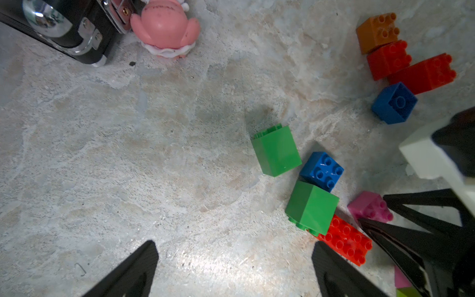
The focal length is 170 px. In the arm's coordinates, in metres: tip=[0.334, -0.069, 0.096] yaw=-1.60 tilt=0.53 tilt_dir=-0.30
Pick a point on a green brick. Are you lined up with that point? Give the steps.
Green brick: pixel (274, 145)
Where the gripper would land: (222, 204)
Offset right in the picture ≈ 0.047 m
Offset up in the picture ≈ 0.057 m
Picture right, in the arm's axes = (cos(yaw), sin(yaw)) = (cos(-1.60), sin(-1.60)) = (-0.029, -1.000)
Picture up, in the arm's axes = (-sin(yaw), cos(yaw)) = (1.000, -0.029)
Move = offset right · picture right + offset up · picture up = 0.047 · (-0.029, -1.000) + 0.057 · (1.000, -0.029) = (0.056, -0.049) m
New position = tip + move = (0.334, -0.069) + (0.056, -0.049) = (0.390, -0.118) m
Distance to move = √(0.056² + (-0.049)²) = 0.074 m
Lined up (within 0.02 m)? 0.074 ≥ 0.02, so no
